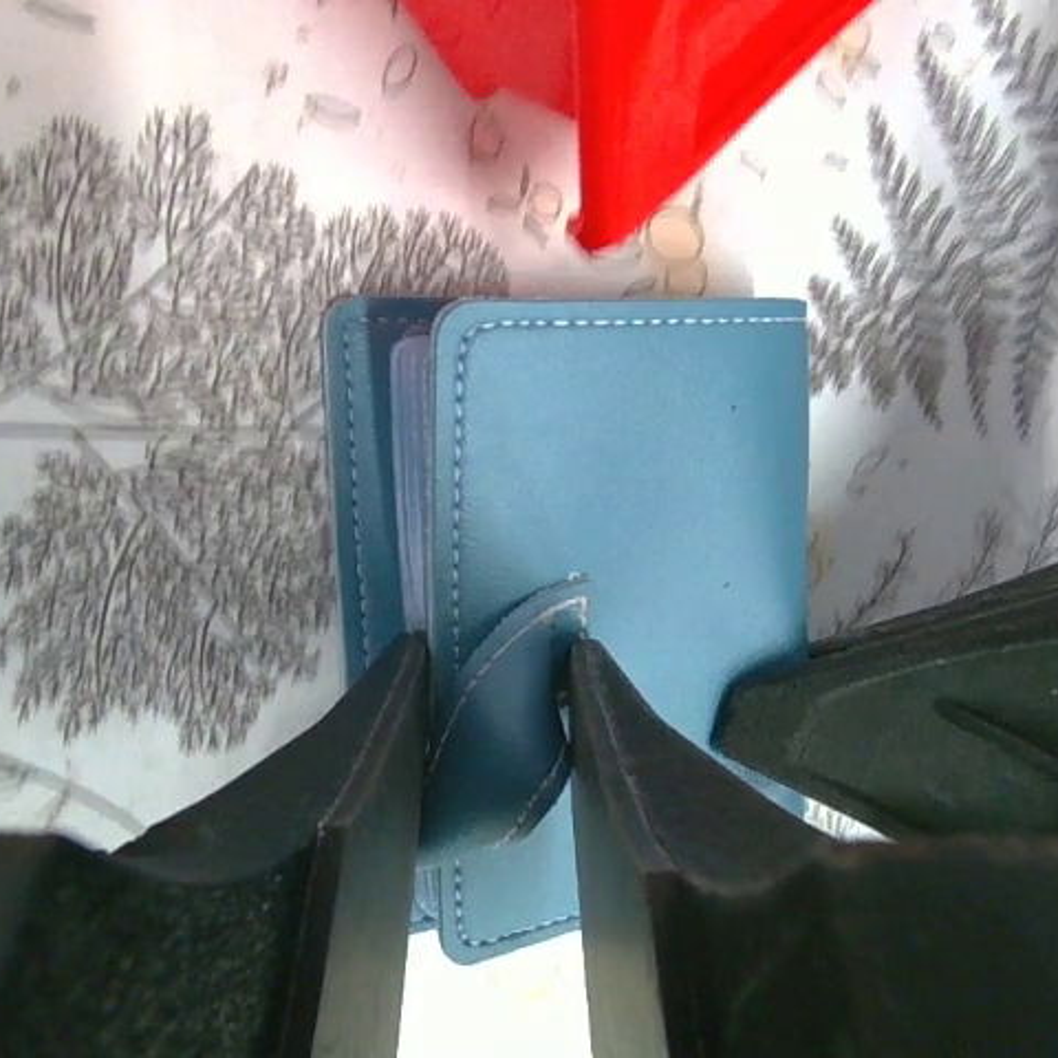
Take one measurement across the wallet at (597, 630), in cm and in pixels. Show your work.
Real span ≈ 7.8 cm
Endpoints: (342, 630), (803, 630)
Span in the image = 803 - 342 = 461 px
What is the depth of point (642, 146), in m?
0.107
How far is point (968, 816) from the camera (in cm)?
15.0
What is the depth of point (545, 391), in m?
0.127
